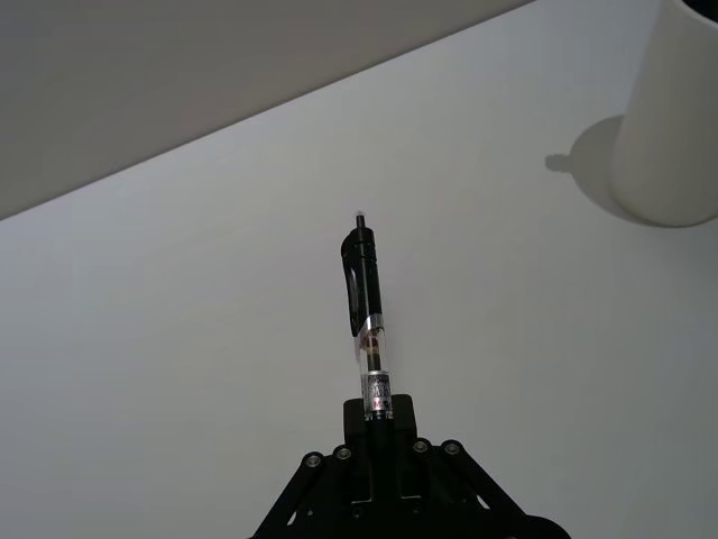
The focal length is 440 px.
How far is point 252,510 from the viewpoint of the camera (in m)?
0.19

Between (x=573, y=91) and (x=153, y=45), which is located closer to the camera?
(x=153, y=45)

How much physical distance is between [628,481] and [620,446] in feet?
0.04

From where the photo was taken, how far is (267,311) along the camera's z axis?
0.23 m

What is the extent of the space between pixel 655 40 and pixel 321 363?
20.3 cm

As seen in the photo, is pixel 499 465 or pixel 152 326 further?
pixel 152 326

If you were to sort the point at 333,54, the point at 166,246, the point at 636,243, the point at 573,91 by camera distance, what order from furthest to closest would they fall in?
the point at 333,54
the point at 573,91
the point at 166,246
the point at 636,243

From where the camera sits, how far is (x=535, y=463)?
186 mm

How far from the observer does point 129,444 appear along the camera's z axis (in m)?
0.20

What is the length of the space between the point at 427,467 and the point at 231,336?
127mm

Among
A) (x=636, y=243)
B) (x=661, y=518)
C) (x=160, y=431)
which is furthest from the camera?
(x=636, y=243)

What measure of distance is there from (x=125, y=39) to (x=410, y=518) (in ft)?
0.96

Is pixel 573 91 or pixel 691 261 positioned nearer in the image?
pixel 691 261

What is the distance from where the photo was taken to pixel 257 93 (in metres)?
0.33

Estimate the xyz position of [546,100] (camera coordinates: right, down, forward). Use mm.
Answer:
(126, -110, 298)

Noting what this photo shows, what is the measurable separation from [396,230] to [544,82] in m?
0.16

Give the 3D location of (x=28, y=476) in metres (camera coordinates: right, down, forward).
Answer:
(-0.152, 0.098, 0.200)

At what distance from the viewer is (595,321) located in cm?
21.5

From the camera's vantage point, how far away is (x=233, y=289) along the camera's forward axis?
0.24 m

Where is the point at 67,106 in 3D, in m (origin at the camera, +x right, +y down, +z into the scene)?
(-0.185, -0.099, 0.276)

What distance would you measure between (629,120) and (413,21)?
19.2 cm

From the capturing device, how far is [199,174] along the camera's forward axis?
0.29 meters

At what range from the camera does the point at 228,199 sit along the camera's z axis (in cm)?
27.7
